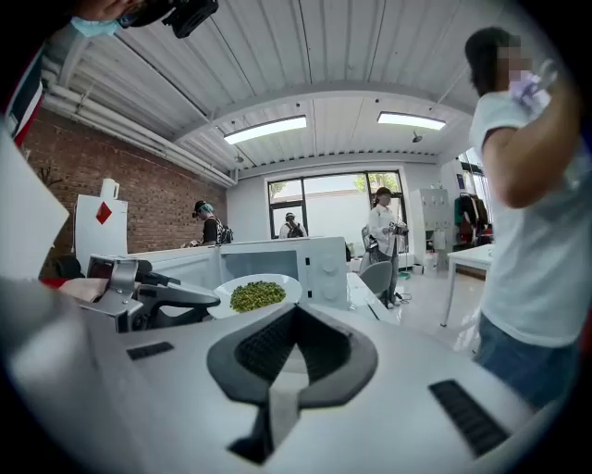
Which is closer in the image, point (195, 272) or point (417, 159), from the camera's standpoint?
point (195, 272)

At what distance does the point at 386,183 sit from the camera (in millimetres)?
2726

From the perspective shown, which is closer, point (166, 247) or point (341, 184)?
point (166, 247)

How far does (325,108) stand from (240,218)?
2.779 metres

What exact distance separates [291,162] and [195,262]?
302.8 centimetres

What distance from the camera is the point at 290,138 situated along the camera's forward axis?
7.057 ft

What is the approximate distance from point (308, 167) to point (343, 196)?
3.295 feet

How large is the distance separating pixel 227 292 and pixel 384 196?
1.700 m

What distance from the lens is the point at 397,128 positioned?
1.709 m

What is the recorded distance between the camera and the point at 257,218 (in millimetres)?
3172

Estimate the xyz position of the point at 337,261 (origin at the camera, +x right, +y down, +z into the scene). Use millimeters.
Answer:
(97, 68, 328)

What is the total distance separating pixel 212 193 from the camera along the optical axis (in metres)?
2.760

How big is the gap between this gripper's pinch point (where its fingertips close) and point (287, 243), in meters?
0.273

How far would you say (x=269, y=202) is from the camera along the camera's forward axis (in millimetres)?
3286

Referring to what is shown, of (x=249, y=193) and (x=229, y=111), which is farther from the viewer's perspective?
(x=249, y=193)

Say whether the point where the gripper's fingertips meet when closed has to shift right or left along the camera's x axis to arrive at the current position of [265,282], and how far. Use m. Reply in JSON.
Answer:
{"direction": "left", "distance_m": 0.047}

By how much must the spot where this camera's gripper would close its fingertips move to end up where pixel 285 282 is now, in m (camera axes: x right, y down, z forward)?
(-0.012, 0.030, 0.120)

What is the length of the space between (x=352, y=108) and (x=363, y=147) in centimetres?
110.5

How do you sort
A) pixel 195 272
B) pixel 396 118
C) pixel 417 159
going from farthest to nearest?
pixel 417 159 → pixel 396 118 → pixel 195 272

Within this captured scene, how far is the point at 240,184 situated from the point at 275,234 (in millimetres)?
1528

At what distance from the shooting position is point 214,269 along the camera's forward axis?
38.9cm

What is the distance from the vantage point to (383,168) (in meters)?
2.688

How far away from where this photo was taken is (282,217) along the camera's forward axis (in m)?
3.258

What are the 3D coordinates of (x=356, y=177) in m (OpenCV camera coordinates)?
(1.337, -1.254, 2.879)

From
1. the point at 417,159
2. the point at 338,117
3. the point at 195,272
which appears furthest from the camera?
the point at 417,159

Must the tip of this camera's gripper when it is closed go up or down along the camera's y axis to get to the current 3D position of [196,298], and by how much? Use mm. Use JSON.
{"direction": "down", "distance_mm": 28}

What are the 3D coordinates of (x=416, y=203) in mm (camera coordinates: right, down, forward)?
(2317, -582, 2196)
